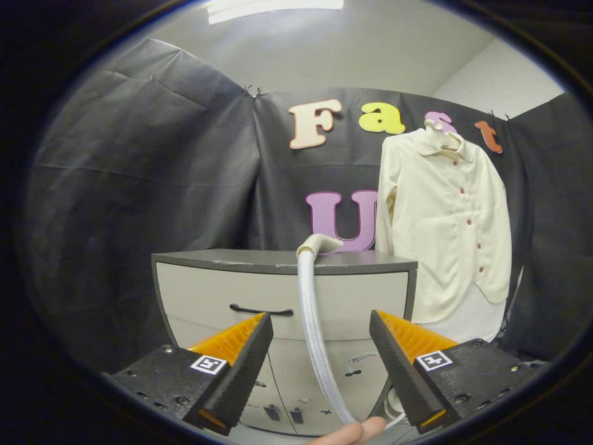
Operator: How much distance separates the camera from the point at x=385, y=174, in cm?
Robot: 46.7 cm
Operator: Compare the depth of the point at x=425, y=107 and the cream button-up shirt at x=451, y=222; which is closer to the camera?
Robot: the cream button-up shirt at x=451, y=222
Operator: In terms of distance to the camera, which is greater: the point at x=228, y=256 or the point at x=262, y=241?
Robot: the point at x=262, y=241
